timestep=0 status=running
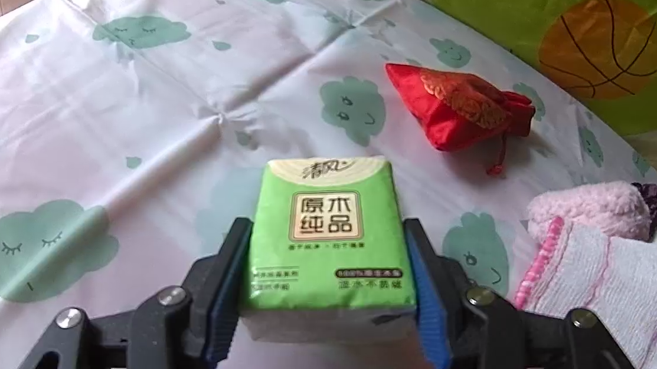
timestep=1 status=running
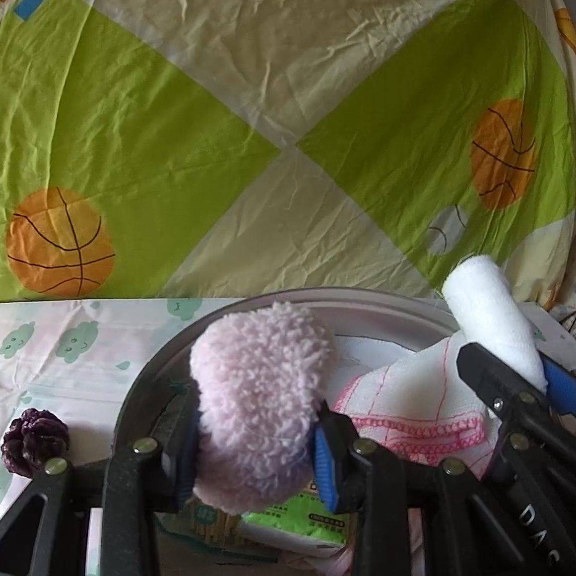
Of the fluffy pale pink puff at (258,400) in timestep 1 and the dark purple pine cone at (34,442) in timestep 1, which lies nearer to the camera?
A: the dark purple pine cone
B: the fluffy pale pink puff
B
